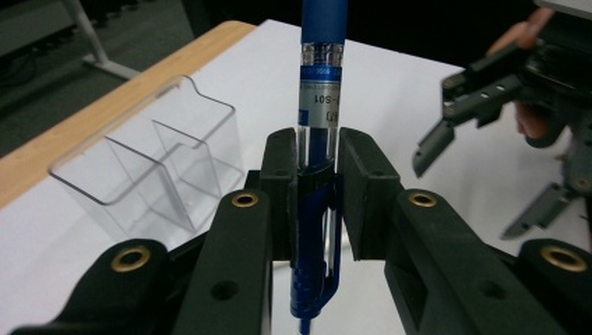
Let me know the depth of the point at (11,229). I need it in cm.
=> The point at (11,229) appears at a camera distance of 28.1 cm.
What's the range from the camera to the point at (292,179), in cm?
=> The camera sees the point at (292,179) at a depth of 7.9 cm.
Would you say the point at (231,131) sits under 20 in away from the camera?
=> Yep
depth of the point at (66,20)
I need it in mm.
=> From where the picture was taken, the point at (66,20) is about 1418 mm away.
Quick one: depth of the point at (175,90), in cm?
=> The z-distance from the camera to the point at (175,90) is 26.4 cm.
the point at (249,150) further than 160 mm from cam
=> Yep
